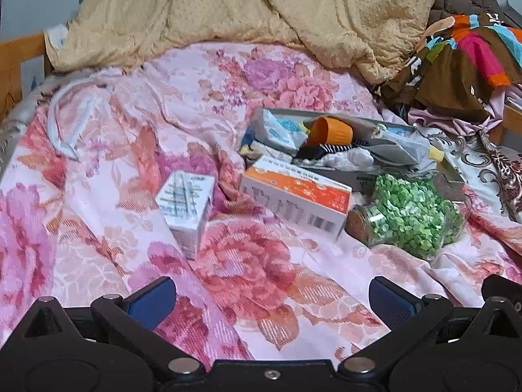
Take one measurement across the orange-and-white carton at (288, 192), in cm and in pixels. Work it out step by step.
Physical size ~ 12.2 cm
Endpoints: (243, 175), (346, 215)
Size in the image = sqrt((346 - 243)**2 + (215 - 175)**2) = 110 px
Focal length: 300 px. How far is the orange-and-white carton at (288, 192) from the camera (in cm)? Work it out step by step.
Distance from the camera = focal length * physical size / size in the image = 300 * 12.2 / 110 = 33.3 cm
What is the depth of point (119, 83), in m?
0.400
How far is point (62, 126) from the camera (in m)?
0.252
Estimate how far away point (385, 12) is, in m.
0.748
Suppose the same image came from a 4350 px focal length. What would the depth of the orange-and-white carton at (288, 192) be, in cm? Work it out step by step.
Distance from the camera = focal length * physical size / size in the image = 4350 * 12.2 / 110 = 482.5 cm
